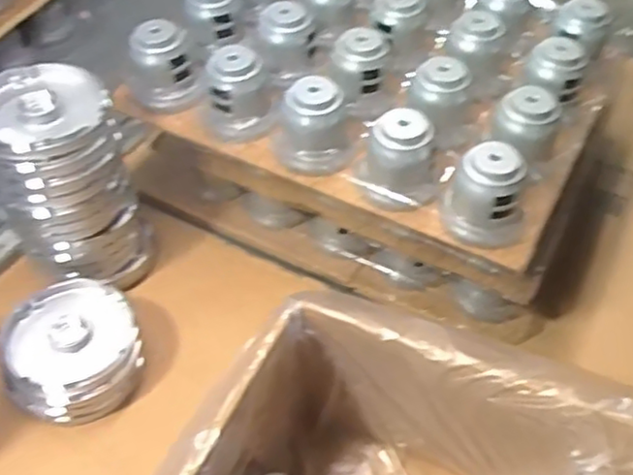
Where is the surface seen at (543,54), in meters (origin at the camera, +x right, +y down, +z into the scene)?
(0.266, -0.215, 0.772)

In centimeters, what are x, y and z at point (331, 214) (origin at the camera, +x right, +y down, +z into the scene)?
(1.8, -2.8, 82.4)

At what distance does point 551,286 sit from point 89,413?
0.572m

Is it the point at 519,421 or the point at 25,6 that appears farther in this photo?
the point at 25,6

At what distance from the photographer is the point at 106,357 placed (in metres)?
0.729

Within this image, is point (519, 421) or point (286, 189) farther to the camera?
point (286, 189)

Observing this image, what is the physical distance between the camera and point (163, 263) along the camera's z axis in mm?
892

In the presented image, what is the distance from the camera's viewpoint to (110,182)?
2.491ft

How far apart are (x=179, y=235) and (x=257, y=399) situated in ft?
1.315

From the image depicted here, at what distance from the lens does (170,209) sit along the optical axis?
91.2 centimetres

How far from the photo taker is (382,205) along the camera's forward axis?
2.366 feet

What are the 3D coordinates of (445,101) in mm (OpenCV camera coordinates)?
(145, -153, 743)

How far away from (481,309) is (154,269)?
1.396ft

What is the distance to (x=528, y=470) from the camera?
608mm

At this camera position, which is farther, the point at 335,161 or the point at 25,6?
the point at 25,6

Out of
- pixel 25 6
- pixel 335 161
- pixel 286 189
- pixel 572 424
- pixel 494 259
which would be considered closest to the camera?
pixel 572 424

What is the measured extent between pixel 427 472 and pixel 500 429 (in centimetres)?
14.2

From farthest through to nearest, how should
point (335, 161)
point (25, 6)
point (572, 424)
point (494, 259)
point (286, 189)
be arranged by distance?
point (25, 6) → point (286, 189) → point (335, 161) → point (494, 259) → point (572, 424)

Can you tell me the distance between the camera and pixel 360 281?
876 millimetres

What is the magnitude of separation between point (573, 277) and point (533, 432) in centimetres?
34.9

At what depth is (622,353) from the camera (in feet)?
2.588

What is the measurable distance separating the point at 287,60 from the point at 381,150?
0.758 feet

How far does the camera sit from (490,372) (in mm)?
541
